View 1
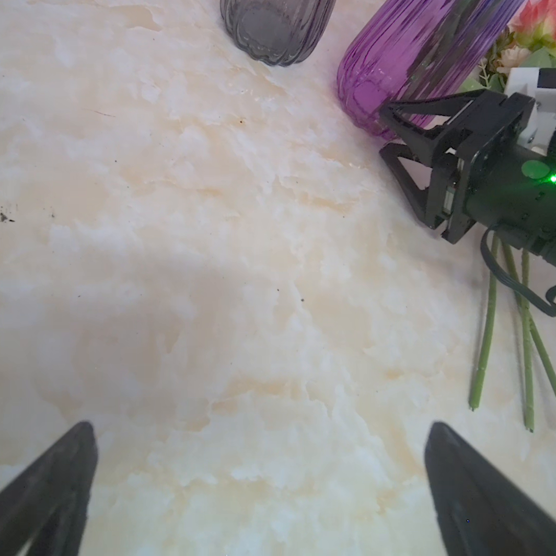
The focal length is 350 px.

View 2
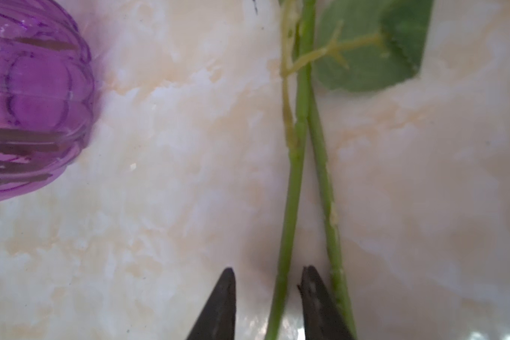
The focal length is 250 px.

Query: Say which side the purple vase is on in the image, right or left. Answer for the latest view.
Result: left
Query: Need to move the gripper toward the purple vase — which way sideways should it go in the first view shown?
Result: right
